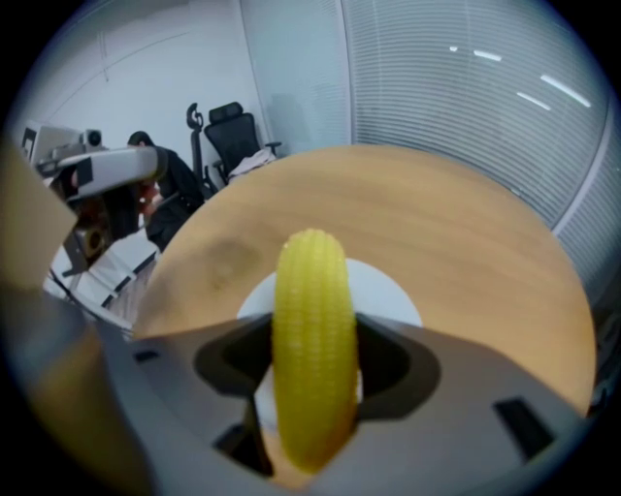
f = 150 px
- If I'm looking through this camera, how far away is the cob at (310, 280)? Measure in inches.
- 3.4 in
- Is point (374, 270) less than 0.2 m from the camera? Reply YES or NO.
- YES
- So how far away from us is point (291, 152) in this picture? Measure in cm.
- 124.6 cm
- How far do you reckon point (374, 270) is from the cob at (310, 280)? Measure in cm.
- 7.4 cm
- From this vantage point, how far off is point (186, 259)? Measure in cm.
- 18.3 cm
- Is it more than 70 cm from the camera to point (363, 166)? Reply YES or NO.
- NO
